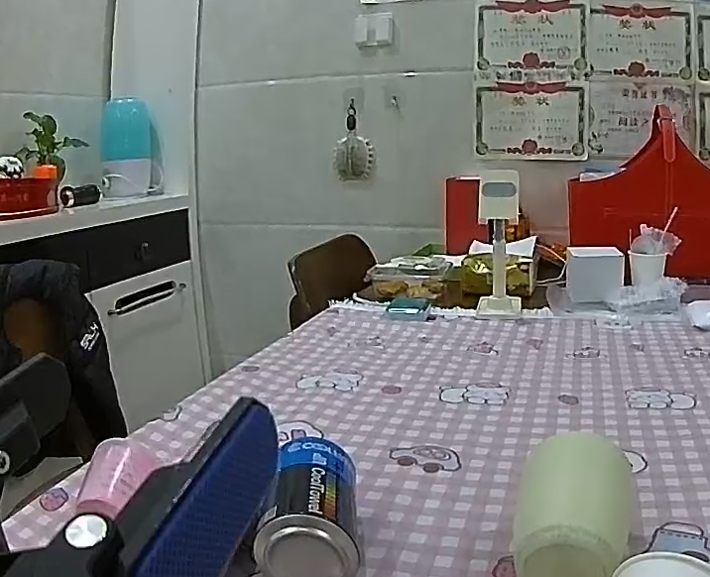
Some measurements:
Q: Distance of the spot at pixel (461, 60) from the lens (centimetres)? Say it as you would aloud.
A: one hundred forty-four centimetres
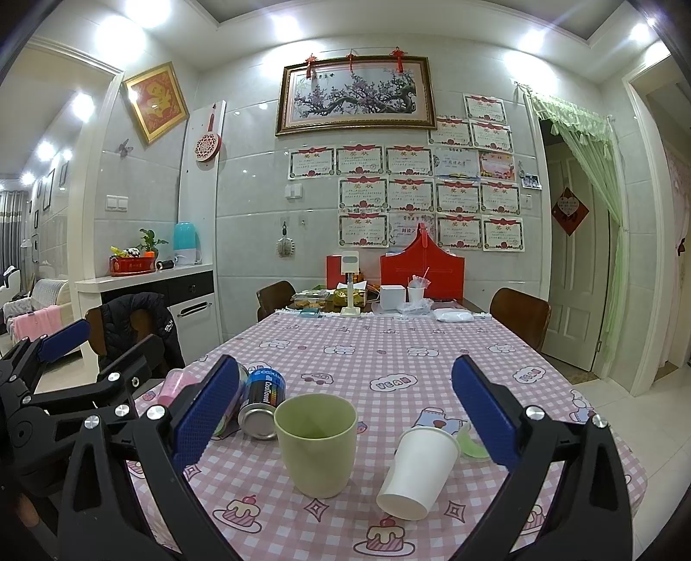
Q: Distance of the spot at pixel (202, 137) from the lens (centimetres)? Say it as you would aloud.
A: one hundred forty-nine centimetres
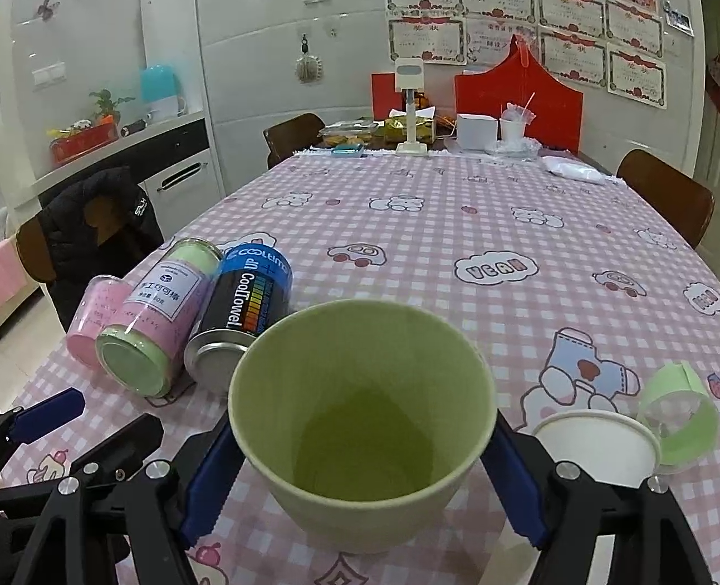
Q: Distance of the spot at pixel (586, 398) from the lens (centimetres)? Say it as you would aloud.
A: twenty centimetres
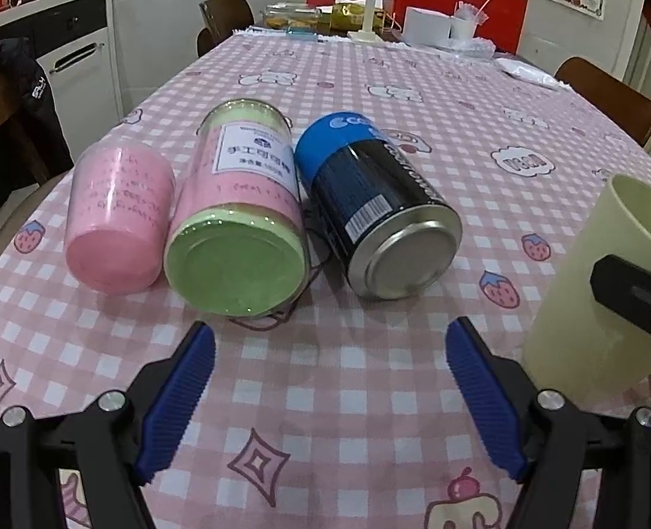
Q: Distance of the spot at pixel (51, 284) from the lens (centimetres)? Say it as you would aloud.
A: eighteen centimetres
